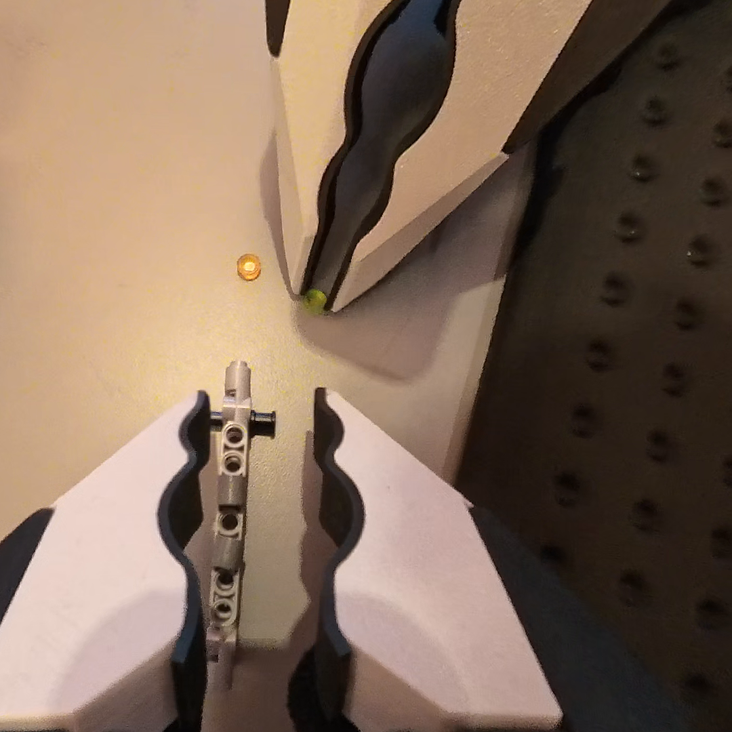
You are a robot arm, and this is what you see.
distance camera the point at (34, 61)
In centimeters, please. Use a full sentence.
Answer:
The point at (34, 61) appears at a camera distance of 19.2 cm.
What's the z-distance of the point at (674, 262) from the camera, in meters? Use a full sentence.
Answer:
From the lens, the point at (674, 262) is about 0.198 m away.
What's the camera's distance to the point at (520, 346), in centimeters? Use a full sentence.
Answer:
From where the picture was taken, the point at (520, 346) is about 18.6 cm away.
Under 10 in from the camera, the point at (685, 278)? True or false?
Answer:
true
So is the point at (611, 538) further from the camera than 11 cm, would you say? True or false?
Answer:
true
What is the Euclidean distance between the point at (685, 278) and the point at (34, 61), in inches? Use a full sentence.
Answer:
distance from the point at (685, 278) to the point at (34, 61) is roughly 8.9 in
